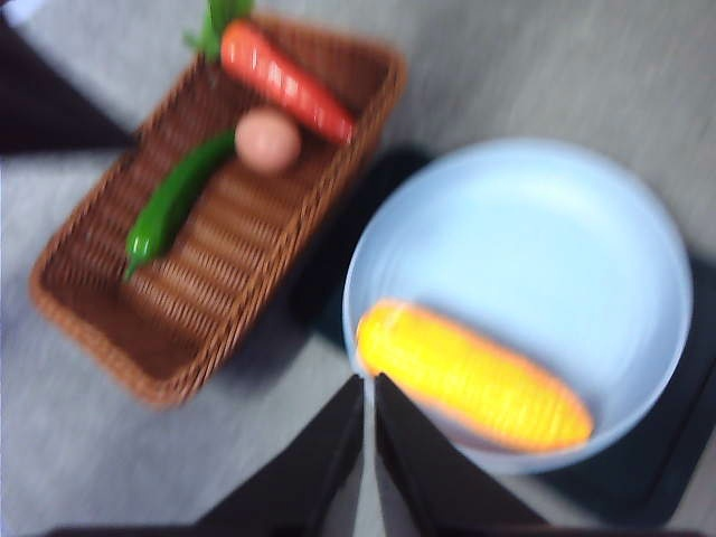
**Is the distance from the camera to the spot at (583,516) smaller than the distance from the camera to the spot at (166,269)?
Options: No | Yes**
Yes

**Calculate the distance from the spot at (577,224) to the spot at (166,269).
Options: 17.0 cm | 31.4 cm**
31.4 cm

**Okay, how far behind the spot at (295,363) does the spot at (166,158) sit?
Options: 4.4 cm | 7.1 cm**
7.1 cm

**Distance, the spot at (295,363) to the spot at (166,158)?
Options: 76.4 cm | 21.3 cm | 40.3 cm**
21.3 cm

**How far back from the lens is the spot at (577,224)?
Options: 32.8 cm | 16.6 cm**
32.8 cm

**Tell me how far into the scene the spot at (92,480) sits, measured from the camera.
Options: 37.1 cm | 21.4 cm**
37.1 cm

